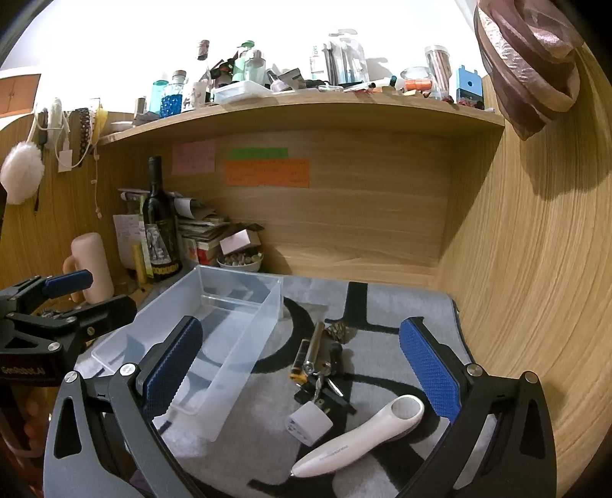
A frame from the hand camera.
### Is it the case that the metal cylinder @ (315, 350) is closer to the camera than the white plug adapter @ (307, 423)? Return a boolean.
False

### Measure the straight-line distance from the grey patterned mat @ (386, 306) to the metal cylinder @ (315, 350). I need it in inches.
7.7 inches.

### Estimate depth: point (495, 213). I need it in inches.
10.0 inches.

### How far does the camera sit from point (390, 269)? I need it in inches.
20.9 inches.

